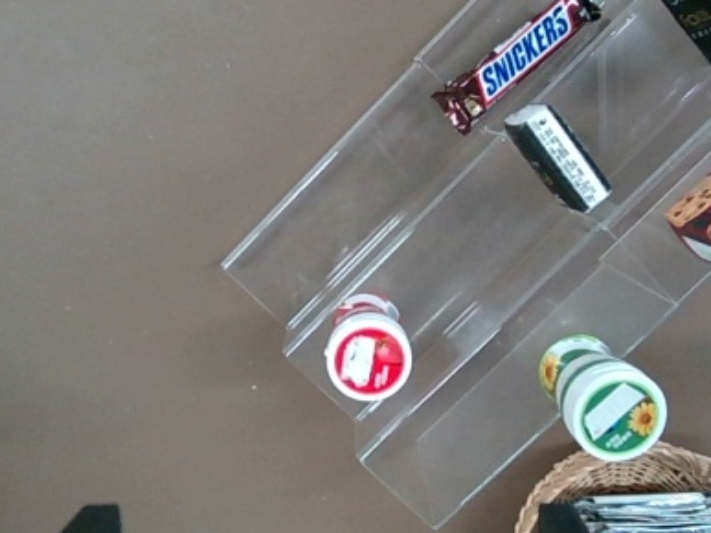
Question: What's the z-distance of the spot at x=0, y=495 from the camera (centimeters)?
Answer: Approx. 64.4 centimeters.

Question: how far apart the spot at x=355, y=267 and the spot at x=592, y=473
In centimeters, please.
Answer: Approx. 26.4 centimeters.

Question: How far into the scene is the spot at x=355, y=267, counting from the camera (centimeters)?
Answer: Approx. 59.9 centimeters.

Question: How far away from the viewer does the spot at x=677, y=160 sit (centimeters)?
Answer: Approx. 49.4 centimeters.

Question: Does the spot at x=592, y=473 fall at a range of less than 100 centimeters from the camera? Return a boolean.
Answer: True

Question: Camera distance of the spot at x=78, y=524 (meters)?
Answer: Approx. 0.131 meters.

